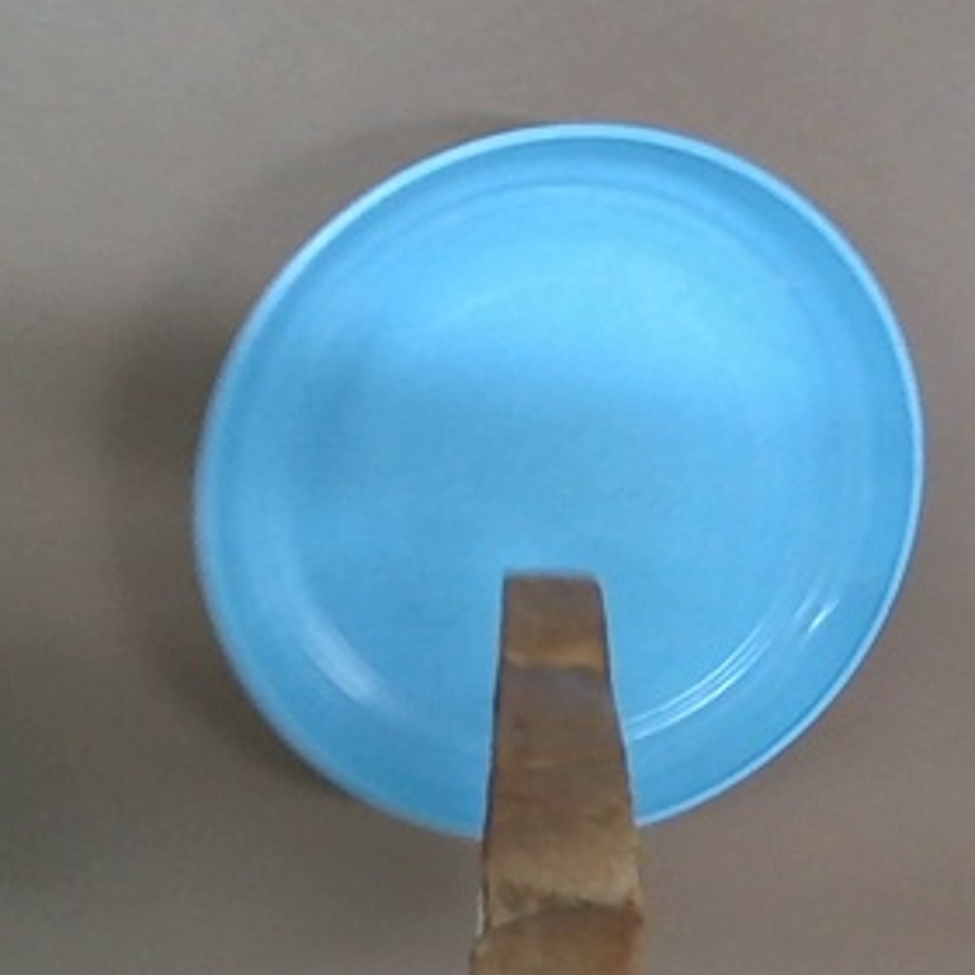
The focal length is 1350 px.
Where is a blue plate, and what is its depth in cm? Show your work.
Position in the image: (574, 352)
Opposite edges: (197, 505), (920, 448)
Apparent span = √((920 − 197)² + (505 − 448)²) = 725 px
Physical span ≈ 20.1 cm
Distance from the camera = focal length × physical span / apparent span = 1350 × 20.1 / 725 = 37.4 cm
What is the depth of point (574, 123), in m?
0.354
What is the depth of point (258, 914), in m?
0.402
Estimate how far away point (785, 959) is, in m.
0.473
